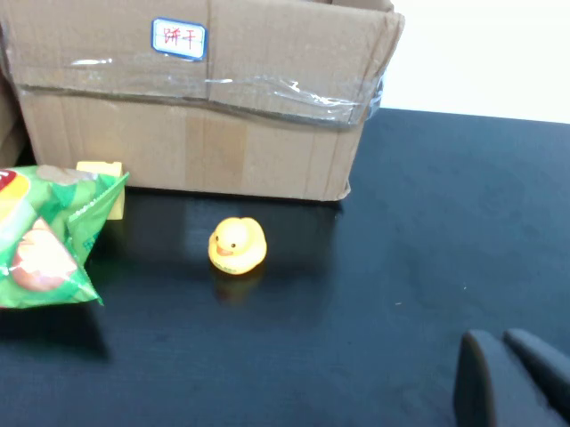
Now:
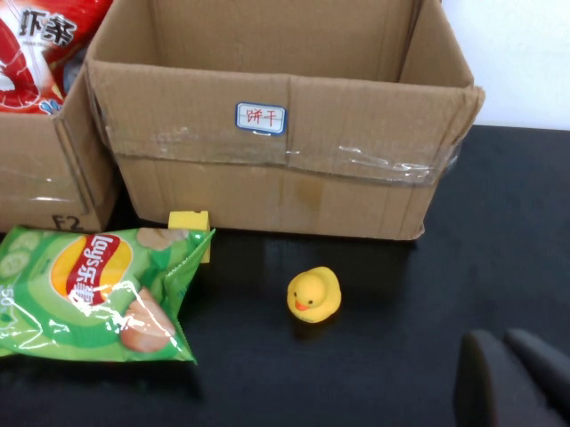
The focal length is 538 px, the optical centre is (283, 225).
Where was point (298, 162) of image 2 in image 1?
[220, 95]
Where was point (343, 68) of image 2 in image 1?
hidden
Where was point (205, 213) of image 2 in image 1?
[118, 163]
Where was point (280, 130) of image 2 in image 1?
[200, 54]
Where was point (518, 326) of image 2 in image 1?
[446, 276]
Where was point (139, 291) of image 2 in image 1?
[36, 220]
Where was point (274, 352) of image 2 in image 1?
[194, 302]
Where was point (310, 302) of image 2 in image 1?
[233, 245]
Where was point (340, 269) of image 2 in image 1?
[266, 226]
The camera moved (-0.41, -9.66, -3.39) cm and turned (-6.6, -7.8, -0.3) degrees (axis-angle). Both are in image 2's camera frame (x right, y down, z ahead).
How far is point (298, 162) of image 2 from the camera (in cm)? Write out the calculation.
In image 1: (220, 95)
Lens distortion: small
With the camera's turn undone = (220, 95) rotated by (6.6, 7.8, 0.3) degrees = (294, 28)
Shift in y = 28 - 162 = -134 px
Pixels from centre = 28 - 225 = -197 px
Depth = (focal length * move down - pixels from centre * move ahead) / shift = (538 * (-9.66) - (-197) * (-3.39)) / (-134) = (-5197.08 - 667.83) / (-134) = -5864.91 / (-134) = 43.8 cm
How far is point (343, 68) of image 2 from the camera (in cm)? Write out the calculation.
In image 1: hidden, so can't triangulate
Estimated depth ≈ 58.2 cm
